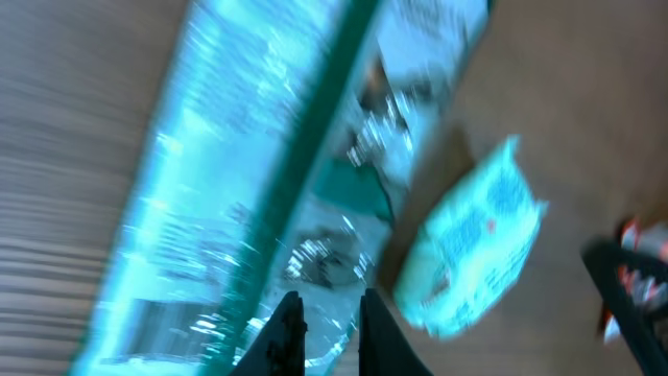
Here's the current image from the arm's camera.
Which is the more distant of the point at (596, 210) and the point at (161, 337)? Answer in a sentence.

In this photo, of the point at (596, 210) and the point at (161, 337), the more distant one is the point at (596, 210).

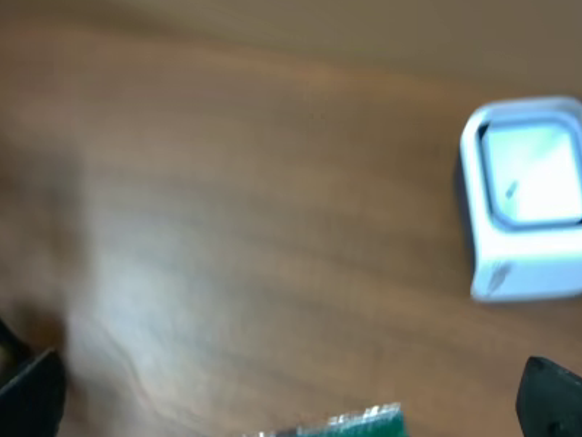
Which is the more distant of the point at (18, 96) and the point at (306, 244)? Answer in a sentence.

In this photo, of the point at (18, 96) and the point at (306, 244), the more distant one is the point at (18, 96).

